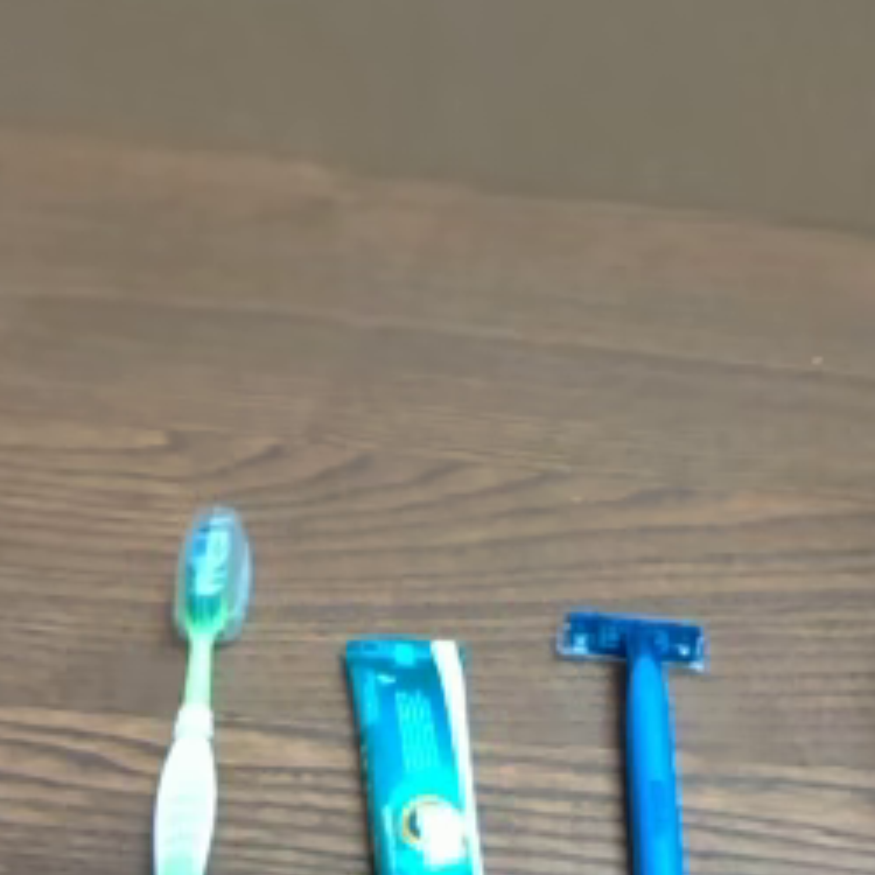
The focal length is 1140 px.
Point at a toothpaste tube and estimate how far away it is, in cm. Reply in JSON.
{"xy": [411, 684], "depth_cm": 30.1}
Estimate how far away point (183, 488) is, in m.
0.370
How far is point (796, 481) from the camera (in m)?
0.422
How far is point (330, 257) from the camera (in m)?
0.522
